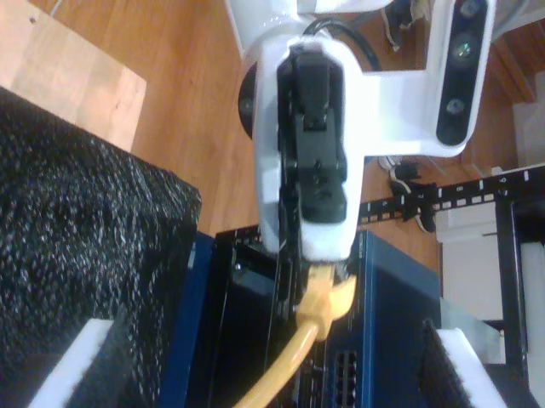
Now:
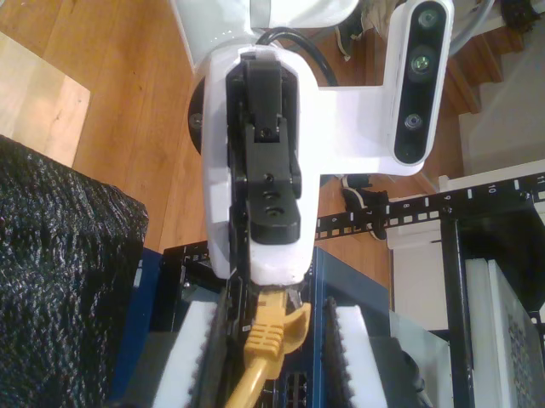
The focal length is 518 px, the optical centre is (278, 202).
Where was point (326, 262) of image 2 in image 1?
[376, 245]
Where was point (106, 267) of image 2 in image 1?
[162, 247]
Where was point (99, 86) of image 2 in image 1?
[152, 79]
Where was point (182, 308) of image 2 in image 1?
[233, 290]
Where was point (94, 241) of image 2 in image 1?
[152, 222]
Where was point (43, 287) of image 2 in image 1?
[104, 264]
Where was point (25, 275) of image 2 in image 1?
[89, 252]
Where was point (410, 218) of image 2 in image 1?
[464, 201]
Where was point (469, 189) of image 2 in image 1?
[526, 171]
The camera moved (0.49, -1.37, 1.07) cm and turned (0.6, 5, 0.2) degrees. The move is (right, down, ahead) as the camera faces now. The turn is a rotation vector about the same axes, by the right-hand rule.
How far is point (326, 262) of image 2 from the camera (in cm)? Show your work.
Same point in image 1: (376, 245)
Lens distortion: small
With the camera's turn undone = (376, 245) rotated by (-0.6, -5, -0.2) degrees = (330, 250)
Shift in y = 250 - 262 = -12 px
Pixels from centre = 250 - 202 = 48 px
Depth = (focal length * move down - pixels from centre * move ahead) / shift = (518 * (-1.37) - 48 * 1.07) / (-12) = (-709.66 - 51.36) / (-12) = -761.02 / (-12) = 63.4 cm
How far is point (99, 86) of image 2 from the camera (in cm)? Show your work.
Same point in image 1: (152, 79)
Lens distortion: small
With the camera's turn undone = (152, 79) rotated by (-0.6, -5, -0.2) degrees = (103, 82)
Shift in x = 103 - 99 = 4 px, too small to triangulate
Depth by eye: about 178.0 cm
